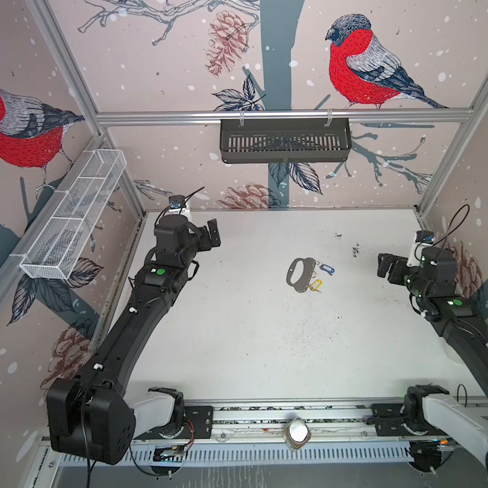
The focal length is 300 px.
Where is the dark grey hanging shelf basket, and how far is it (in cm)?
(241, 142), 97.3 cm
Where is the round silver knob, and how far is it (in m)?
(297, 432), 0.641 m
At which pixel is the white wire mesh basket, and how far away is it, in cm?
(54, 253), 71.9 cm
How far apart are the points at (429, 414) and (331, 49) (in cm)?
95.3
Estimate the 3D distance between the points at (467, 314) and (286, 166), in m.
0.788
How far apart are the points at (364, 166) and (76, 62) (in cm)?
99.8
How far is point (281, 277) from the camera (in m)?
1.035
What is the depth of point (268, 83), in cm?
92.4
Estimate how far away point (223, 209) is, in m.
1.290
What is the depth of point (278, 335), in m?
0.900
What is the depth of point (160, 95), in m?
0.931
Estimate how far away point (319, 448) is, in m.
0.715
